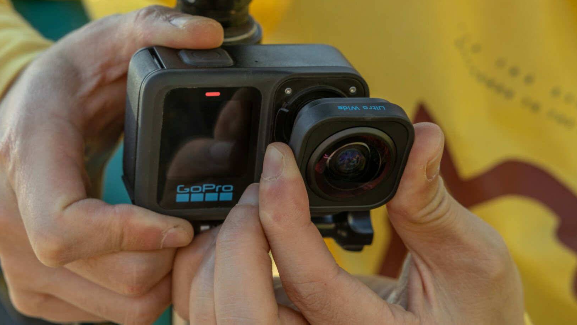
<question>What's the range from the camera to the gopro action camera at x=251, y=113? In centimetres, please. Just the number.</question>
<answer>29.6</answer>
